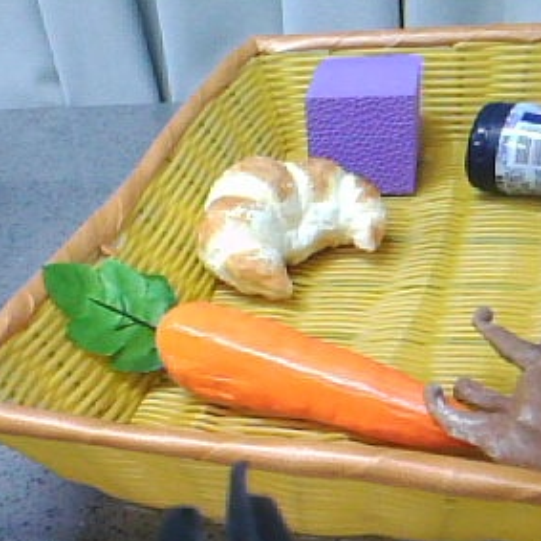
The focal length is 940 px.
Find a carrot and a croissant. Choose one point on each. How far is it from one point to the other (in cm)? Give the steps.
Carrot: pixel (241, 360), depth ≈ 37.4 cm
Croissant: pixel (276, 211), depth ≈ 46.7 cm
Offset in the image plane ≈ 7.3 cm
Depth offset = 46.7 − 37.4 = 9.3 cm
Straight-line distance = √(offset in the image plane² + depth offset²) = √(7.3² + 9.3²) = 11.8 cm
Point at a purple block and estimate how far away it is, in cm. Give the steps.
Location: (360, 106)
Edge pixels: (306, 124), (419, 124)
Apparent size = 419 − 306 = 113 px
Real size ≈ 6.0 cm
Depth = focal length × real size ÷ apparent size = 940 × 6.0 ÷ 113 = 49.9 cm
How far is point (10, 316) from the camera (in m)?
0.374
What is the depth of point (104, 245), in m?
0.442
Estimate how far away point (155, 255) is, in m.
0.467
